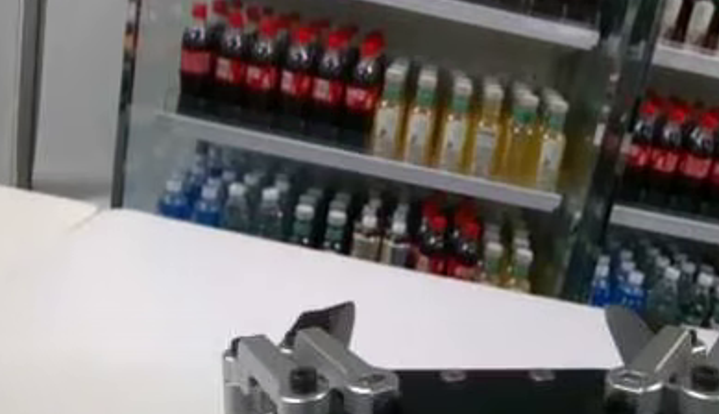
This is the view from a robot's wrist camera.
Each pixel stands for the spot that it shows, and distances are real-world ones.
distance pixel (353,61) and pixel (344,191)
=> 36 cm
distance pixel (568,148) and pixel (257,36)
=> 72 cm
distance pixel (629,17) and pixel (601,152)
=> 27 cm
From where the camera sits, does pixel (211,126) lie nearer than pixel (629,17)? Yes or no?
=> no
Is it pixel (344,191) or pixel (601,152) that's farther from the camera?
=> pixel (344,191)
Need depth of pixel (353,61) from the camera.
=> 134 cm
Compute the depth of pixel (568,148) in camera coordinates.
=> 131 cm
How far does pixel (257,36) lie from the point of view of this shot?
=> 133 cm
